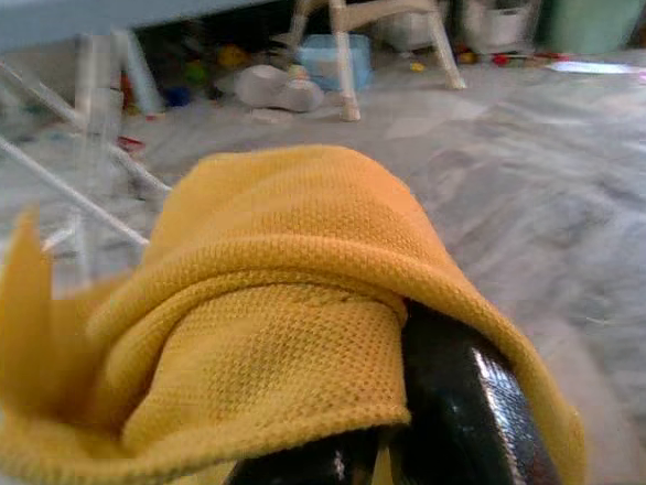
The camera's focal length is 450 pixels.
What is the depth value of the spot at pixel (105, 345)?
Approx. 0.078 m.

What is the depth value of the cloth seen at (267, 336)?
Approx. 0.058 m.

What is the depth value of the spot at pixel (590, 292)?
Approx. 1.090 m.

